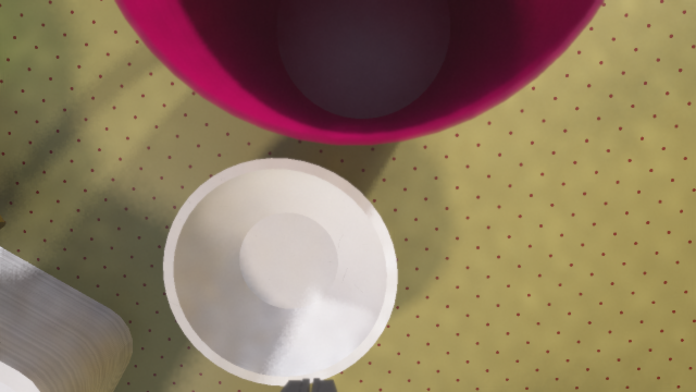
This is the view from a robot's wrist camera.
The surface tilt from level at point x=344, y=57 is 0°.
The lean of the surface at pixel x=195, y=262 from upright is 44°.
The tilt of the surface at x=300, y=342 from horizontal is 41°.
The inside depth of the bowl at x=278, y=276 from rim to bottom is 0.9in.
